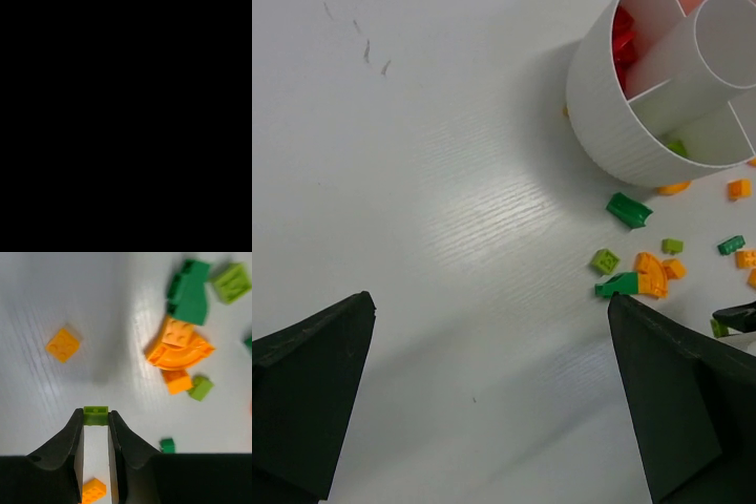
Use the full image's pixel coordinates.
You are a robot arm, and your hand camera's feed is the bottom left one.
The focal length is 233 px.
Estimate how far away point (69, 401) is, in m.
0.18
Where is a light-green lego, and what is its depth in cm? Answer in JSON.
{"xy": [95, 414], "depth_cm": 13.9}
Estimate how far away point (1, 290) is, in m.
0.14
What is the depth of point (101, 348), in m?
0.16
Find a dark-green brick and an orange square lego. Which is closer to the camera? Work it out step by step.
Dark-green brick: pixel (190, 291), depth ~ 12.4 cm
Orange square lego: pixel (62, 344), depth ~ 14.5 cm
Compare the depths: 12.4 < 14.5
Answer: dark-green brick
